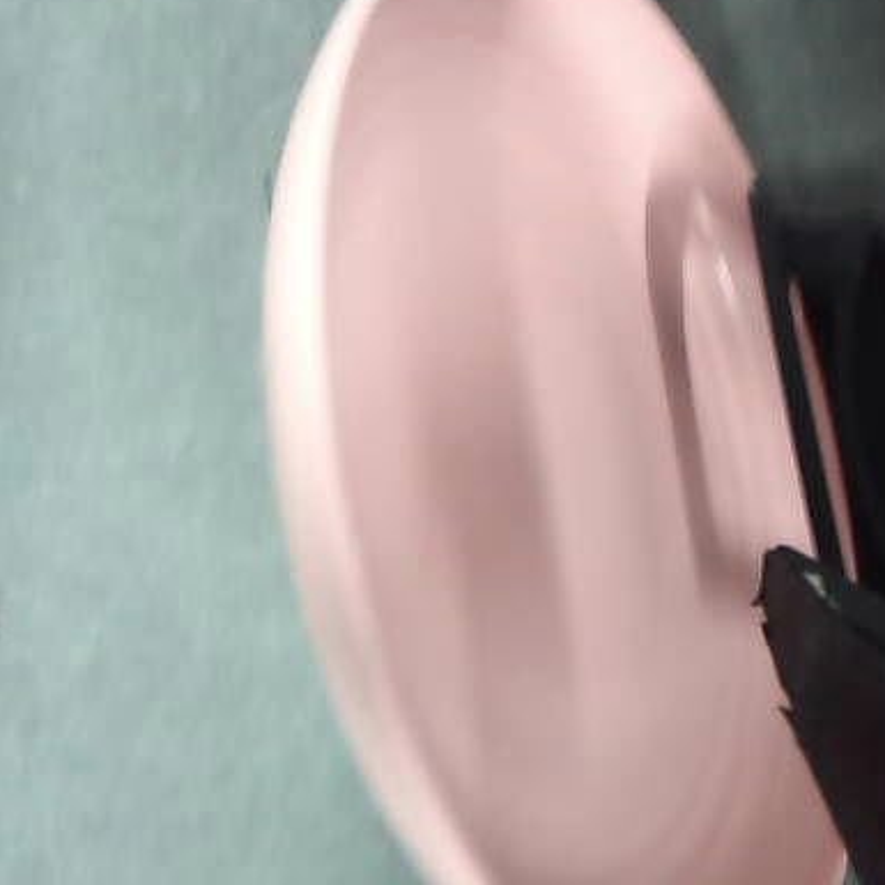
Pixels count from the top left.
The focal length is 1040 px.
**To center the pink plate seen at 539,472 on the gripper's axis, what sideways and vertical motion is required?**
right by 33 millimetres, down by 35 millimetres

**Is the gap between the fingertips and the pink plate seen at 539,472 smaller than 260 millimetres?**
yes

